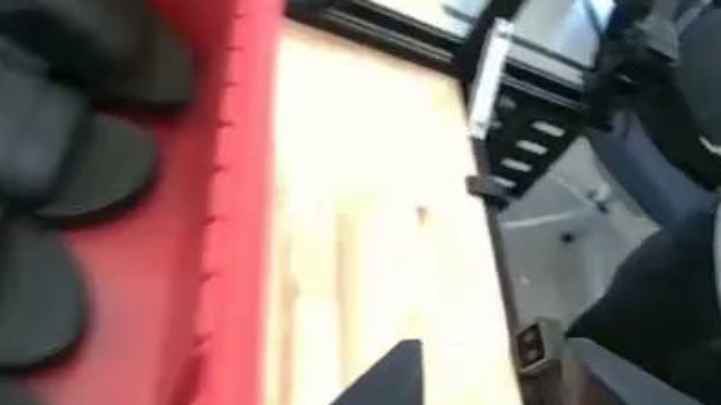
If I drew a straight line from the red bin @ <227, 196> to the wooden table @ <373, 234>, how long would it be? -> Around 11.9 inches.
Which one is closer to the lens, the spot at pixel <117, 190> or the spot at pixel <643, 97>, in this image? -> Should be the spot at pixel <117, 190>.
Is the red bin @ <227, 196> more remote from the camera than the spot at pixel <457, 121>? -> no
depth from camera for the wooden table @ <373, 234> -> Around 23.2 inches.
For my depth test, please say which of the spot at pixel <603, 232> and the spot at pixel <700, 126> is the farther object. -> The spot at pixel <603, 232> is the more distant one.
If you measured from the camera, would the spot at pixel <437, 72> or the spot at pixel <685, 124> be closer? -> The spot at pixel <437, 72> is closest.
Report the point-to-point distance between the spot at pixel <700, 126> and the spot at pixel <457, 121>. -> It's about 50.4 inches.
